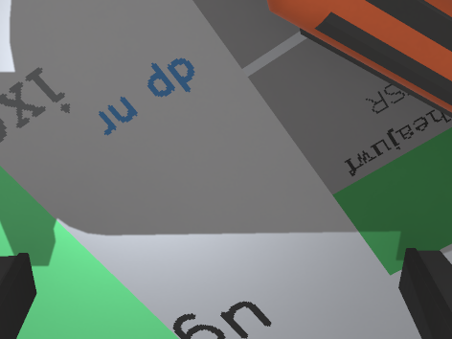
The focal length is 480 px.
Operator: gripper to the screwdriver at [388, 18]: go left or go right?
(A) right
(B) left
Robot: (A) right
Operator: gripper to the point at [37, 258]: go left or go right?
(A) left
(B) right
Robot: (A) left
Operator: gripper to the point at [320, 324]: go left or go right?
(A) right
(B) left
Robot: (A) right
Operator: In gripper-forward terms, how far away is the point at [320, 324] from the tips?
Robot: 0.7 centimetres
